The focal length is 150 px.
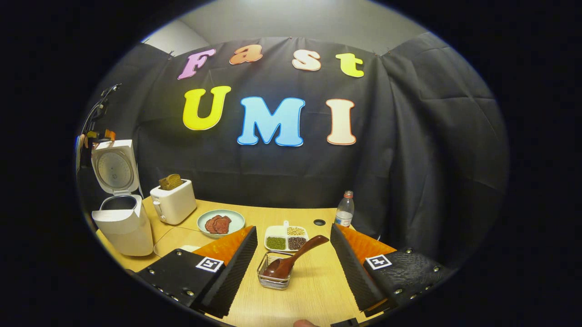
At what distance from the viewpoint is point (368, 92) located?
27.66 inches

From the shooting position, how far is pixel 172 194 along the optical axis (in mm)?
414

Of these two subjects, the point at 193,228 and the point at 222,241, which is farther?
the point at 193,228

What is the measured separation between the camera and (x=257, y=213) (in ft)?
2.177

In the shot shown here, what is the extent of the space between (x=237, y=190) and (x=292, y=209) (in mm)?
329

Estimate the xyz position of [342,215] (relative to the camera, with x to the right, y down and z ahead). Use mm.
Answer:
(169, 189, 443)

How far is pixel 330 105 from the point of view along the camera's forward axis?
0.723 m

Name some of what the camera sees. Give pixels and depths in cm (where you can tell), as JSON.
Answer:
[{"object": "water bottle", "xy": [344, 209]}, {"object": "pale wooden worktop", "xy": [313, 290]}, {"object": "wire chopstick holder", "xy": [274, 277]}, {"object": "rice cooker", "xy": [122, 222]}, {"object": "toaster", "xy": [173, 206], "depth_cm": 41.1}, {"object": "wooden spoon", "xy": [289, 262], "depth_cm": 25.4}]

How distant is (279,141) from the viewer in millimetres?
749

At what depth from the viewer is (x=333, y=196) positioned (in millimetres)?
790

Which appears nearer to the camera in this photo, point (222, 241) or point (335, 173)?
point (222, 241)

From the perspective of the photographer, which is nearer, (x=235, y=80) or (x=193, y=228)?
(x=193, y=228)

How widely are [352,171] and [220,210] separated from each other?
73.0 cm

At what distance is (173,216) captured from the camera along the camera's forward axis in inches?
16.02

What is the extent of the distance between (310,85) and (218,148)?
658mm

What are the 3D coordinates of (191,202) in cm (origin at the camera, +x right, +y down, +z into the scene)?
(-48.0, 20.0, 55.4)

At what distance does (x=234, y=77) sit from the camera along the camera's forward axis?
0.680 m

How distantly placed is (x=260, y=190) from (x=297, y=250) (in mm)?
448
